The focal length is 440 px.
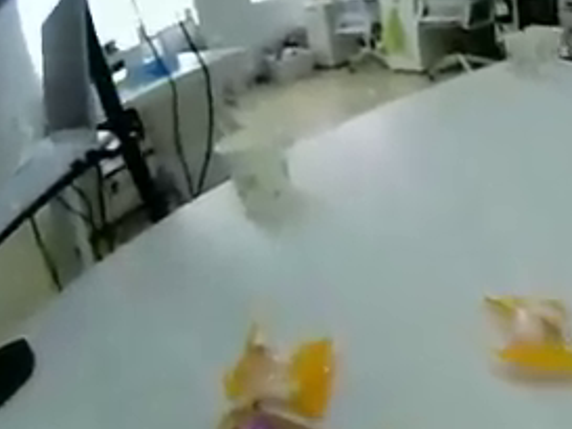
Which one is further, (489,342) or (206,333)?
(206,333)

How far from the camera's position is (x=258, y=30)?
462.5 cm

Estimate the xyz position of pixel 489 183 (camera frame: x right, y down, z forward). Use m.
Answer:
(0.202, -0.036, 0.414)

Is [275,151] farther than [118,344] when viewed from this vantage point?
Yes

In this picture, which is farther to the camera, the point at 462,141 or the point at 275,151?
the point at 462,141

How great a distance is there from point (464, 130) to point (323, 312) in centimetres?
34.6

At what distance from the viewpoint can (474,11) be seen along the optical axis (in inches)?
118.67

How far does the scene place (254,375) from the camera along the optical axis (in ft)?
0.916

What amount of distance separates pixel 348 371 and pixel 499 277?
13.4 centimetres

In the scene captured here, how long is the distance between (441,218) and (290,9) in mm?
4896

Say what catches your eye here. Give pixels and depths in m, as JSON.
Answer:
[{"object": "yellow packet", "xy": [537, 337], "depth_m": 0.218}, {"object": "white table", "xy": [449, 218], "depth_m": 0.381}]

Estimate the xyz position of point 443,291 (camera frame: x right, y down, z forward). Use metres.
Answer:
(0.114, 0.056, 0.305)

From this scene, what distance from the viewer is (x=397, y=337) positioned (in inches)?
11.11

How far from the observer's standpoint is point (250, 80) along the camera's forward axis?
4.755 m

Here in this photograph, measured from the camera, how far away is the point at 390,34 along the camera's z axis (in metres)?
3.668

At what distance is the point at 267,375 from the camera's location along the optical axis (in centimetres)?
27.1

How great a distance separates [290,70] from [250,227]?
430.0cm

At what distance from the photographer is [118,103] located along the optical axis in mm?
735
